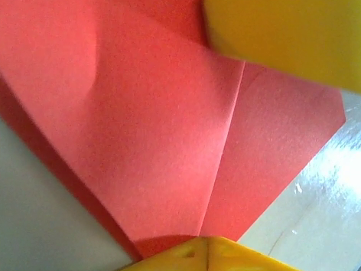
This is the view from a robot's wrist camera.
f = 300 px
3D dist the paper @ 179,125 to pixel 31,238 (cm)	4.1
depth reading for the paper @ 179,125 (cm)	7.7
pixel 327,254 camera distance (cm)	15.0
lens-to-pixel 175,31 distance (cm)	7.0
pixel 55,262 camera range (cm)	6.8
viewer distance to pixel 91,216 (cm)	7.0
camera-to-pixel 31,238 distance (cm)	6.3
